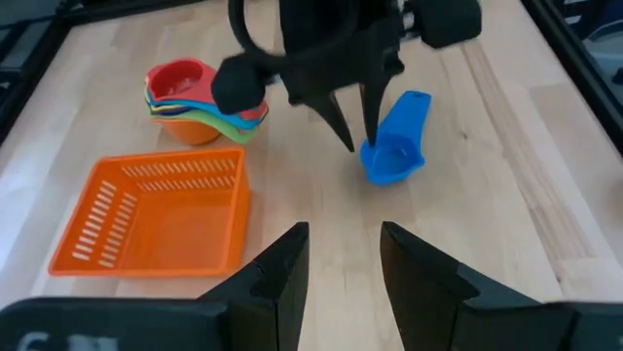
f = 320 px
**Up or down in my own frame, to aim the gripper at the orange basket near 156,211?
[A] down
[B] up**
A

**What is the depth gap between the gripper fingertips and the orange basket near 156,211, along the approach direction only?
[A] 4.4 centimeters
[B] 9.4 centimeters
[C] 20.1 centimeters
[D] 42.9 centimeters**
C

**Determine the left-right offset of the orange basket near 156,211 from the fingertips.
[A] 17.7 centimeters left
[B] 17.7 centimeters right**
A

